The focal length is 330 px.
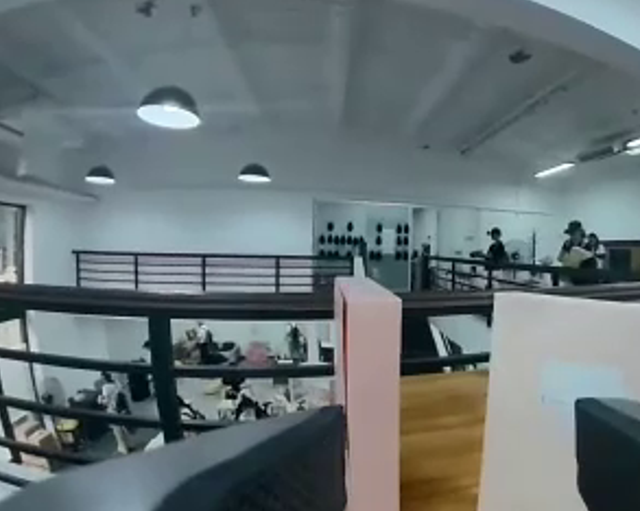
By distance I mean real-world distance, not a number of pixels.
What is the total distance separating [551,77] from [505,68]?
0.640 metres

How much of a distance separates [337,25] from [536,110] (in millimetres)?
3208

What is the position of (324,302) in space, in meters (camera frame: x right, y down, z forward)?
(0.010, 0.139, 1.016)

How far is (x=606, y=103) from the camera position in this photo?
3223mm

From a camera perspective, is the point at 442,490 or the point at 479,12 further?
the point at 479,12

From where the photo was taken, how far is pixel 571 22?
91.8cm

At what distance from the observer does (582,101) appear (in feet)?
11.143

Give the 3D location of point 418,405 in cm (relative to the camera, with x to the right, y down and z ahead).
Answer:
(20.9, 35.6, 72.1)

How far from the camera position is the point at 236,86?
15.814ft

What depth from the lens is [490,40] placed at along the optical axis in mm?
2910

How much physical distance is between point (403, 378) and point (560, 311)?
0.694 m

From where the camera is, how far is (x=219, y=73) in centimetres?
446.7

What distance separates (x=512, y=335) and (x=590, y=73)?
440.5cm

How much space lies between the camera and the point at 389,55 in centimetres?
366.8

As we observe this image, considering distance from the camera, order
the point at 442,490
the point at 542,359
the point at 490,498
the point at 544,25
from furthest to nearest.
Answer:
the point at 544,25 > the point at 442,490 > the point at 490,498 > the point at 542,359

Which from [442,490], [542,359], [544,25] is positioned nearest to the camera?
[542,359]

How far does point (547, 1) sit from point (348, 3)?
2.555 meters

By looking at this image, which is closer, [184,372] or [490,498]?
[490,498]

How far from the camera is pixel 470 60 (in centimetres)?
337.1

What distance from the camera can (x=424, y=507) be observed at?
1.299 feet

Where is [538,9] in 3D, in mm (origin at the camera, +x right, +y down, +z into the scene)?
(773, -1013, 923)

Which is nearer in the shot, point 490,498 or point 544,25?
point 490,498

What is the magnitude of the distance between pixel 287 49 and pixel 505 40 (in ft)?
8.499
